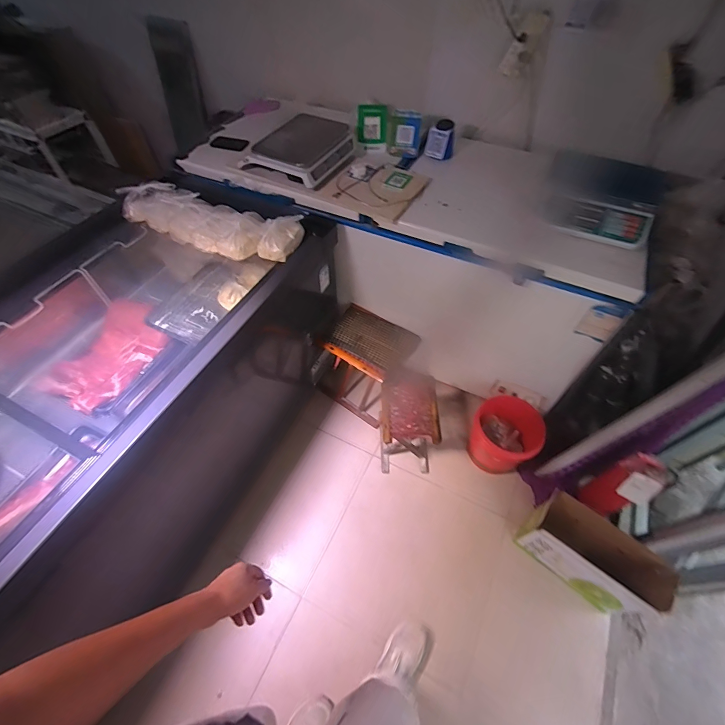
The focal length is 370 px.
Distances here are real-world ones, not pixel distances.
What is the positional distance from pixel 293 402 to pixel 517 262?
1131 millimetres

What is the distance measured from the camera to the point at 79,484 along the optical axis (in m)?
0.78

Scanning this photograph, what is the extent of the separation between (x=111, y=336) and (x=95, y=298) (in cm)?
14.7

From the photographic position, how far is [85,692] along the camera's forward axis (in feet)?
1.26

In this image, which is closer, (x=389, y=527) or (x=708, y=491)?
(x=389, y=527)

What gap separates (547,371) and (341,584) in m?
1.22

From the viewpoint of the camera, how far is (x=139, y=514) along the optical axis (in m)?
1.49

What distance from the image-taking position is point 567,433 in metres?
1.74

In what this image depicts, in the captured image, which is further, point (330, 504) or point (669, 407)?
point (330, 504)

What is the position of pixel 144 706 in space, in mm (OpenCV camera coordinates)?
(-690, 1086, 1171)

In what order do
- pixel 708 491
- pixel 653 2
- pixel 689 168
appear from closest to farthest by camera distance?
pixel 653 2, pixel 689 168, pixel 708 491

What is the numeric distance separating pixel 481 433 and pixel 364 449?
53.0 centimetres

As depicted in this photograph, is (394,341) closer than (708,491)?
Yes

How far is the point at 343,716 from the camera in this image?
74.9 cm

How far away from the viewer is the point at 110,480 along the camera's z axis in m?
0.82

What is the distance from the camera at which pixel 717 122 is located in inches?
48.56

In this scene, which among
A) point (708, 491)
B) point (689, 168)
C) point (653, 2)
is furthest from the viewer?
point (708, 491)

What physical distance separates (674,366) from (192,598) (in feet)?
4.94

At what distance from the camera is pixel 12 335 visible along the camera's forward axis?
3.892 ft

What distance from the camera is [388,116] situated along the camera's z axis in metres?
1.49

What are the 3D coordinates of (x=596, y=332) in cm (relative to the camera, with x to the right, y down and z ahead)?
(80.2, -10.2, 127.1)

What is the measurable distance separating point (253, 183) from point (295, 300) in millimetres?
535

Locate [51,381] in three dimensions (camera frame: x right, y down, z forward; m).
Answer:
(-1.087, 0.067, 1.296)
